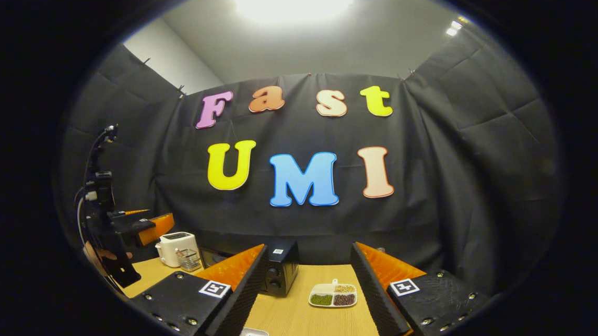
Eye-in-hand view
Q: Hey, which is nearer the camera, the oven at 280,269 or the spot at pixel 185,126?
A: the oven at 280,269
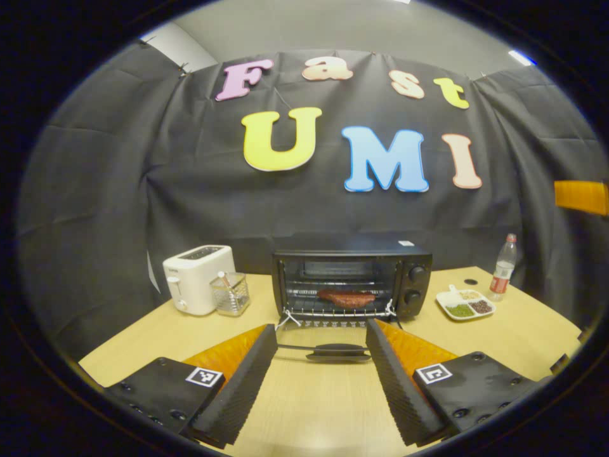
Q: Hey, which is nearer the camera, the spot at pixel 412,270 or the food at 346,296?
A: the spot at pixel 412,270
